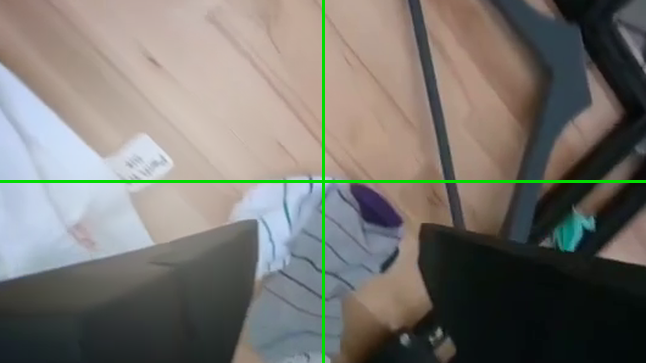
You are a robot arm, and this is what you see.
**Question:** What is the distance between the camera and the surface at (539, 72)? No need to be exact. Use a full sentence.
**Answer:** The camera sees the surface at (539, 72) at a depth of 36 cm.

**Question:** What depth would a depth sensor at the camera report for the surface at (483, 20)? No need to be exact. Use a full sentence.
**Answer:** The camera sees the surface at (483, 20) at a depth of 35 cm.

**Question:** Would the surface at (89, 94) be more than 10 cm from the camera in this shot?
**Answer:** Yes

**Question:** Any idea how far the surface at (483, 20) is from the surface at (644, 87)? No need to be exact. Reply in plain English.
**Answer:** Straight-line distance, the surface at (483, 20) to the surface at (644, 87): 17 cm.

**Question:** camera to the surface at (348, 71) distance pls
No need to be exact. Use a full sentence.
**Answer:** The surface at (348, 71) lies at roughly 33 cm from the camera.

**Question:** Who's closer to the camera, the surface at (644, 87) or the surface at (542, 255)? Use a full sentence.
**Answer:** From the camera's viewpoint, the closer of the surface at (644, 87) and the surface at (542, 255) is the surface at (542, 255).

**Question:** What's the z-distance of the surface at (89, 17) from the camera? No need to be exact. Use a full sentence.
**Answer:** Seen from the camera, the surface at (89, 17) lies at a depth of 28 cm.

